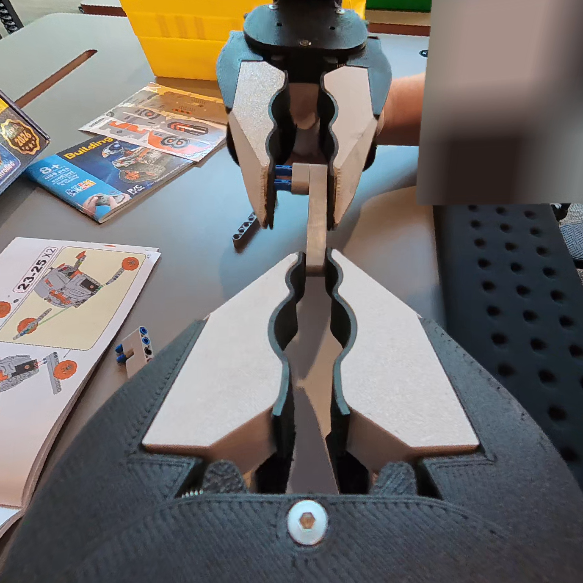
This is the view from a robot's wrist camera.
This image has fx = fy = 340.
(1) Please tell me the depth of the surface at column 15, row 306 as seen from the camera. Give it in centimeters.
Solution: about 26.9 cm
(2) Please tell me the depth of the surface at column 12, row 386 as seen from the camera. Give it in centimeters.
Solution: about 22.5 cm
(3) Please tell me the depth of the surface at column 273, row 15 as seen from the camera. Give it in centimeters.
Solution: about 20.0 cm
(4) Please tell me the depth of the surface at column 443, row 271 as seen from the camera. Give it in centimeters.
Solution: about 26.0 cm
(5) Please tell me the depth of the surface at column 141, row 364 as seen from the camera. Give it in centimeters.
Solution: about 22.3 cm
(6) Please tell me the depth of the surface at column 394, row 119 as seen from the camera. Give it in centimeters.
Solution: about 28.4 cm
